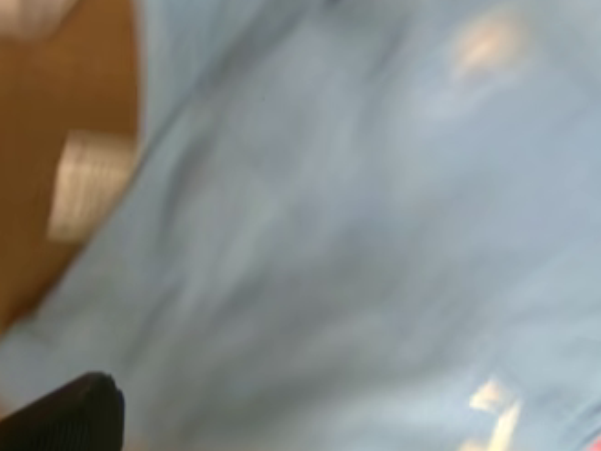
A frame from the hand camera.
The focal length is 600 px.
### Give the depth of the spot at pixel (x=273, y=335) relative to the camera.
217 mm

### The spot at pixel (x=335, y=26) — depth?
196 mm

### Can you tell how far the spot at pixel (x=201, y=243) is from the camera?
210 mm

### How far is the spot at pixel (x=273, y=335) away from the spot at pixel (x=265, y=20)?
108 mm

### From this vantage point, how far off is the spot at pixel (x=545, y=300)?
215 mm

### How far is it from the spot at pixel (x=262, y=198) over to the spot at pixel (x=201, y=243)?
26 mm

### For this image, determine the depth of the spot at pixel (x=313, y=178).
206 mm

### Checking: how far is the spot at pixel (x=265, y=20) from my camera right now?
196 mm

